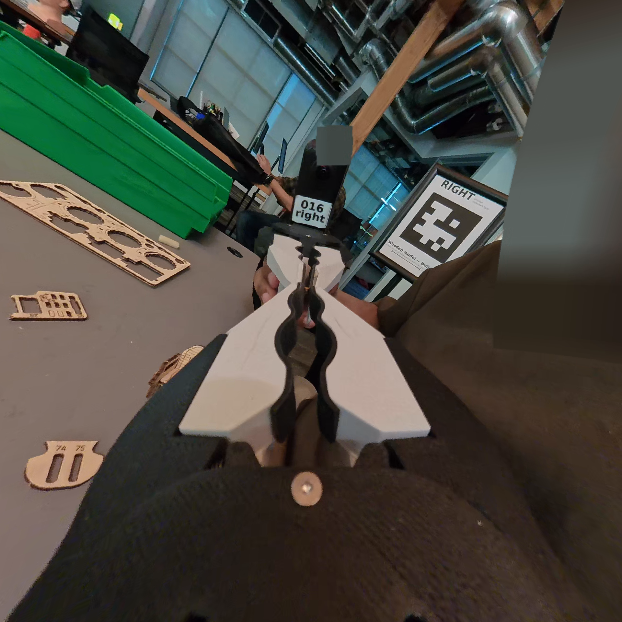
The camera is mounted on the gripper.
### The point at 127,47: more than 880 mm from the lens or not? (yes/no)
yes

### Which one's further back, the punched-out plywood sheet at 90,228 or the grey worktop at 101,353?
the punched-out plywood sheet

### Quick one: depth of the green plastic bins at 111,141? Report lengths in mm.
336 mm

### Give me the depth of the point at 142,399. Report lengths in mm.
174 mm

